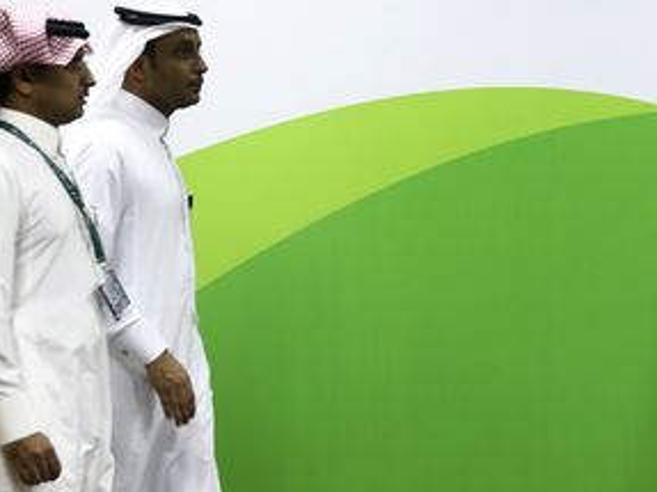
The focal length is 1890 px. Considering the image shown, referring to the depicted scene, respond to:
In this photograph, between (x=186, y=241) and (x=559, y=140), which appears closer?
(x=186, y=241)

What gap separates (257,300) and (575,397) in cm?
109

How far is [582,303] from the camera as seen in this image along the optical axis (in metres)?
6.13

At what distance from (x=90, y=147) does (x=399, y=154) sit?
1985 millimetres

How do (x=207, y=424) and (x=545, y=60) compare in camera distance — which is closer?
(x=207, y=424)

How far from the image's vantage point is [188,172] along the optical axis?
619cm

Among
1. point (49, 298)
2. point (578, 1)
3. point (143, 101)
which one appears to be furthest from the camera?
point (578, 1)

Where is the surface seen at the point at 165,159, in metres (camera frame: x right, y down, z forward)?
(-0.38, -0.20, 4.44)

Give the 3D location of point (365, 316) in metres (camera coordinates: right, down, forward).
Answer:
(0.12, 0.23, 6.18)

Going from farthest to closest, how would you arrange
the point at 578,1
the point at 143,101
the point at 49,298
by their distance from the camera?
the point at 578,1
the point at 143,101
the point at 49,298

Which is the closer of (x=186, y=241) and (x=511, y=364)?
(x=186, y=241)

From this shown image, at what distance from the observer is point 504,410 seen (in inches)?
243

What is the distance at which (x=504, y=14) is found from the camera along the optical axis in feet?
19.9

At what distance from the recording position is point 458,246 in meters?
6.13

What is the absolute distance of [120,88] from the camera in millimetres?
4419

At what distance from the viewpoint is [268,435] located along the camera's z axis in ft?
20.4

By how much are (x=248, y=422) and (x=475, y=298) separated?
847mm

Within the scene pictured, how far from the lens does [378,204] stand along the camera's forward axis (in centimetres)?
614

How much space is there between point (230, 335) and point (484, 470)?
37.1 inches

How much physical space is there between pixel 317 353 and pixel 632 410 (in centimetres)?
105

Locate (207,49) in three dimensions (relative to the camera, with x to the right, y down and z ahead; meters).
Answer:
(-0.39, -0.63, 6.13)

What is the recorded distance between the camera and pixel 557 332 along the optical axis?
6.14m

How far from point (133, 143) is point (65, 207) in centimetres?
60
